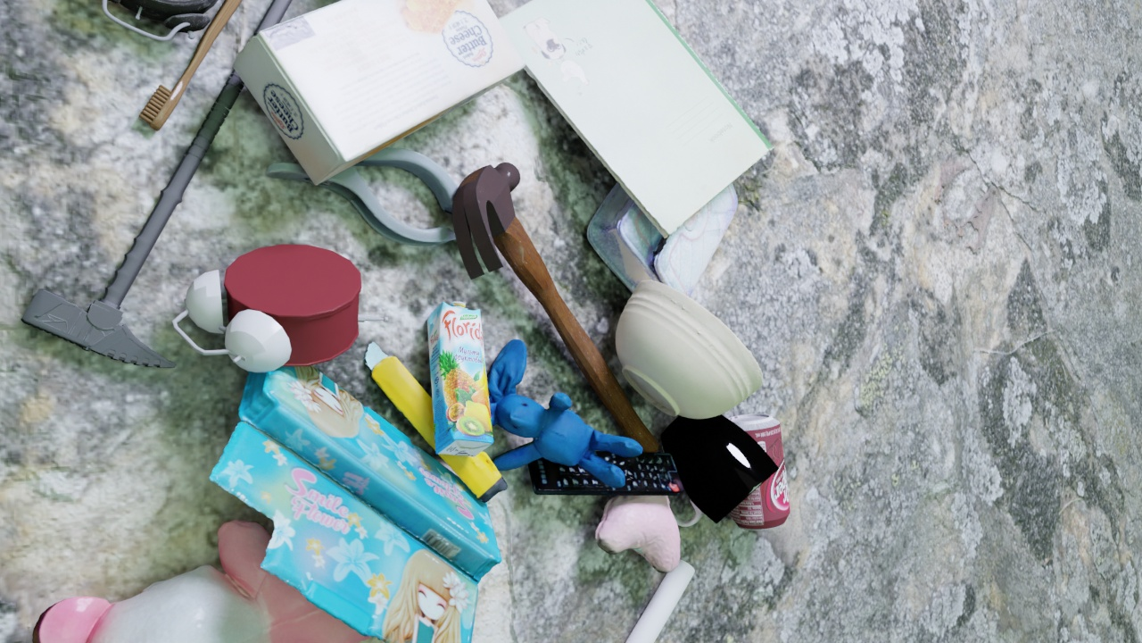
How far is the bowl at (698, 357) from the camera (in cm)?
76.7
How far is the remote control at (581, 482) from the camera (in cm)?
76.1
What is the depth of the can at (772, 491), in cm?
87.2
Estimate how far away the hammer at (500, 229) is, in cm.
74.7
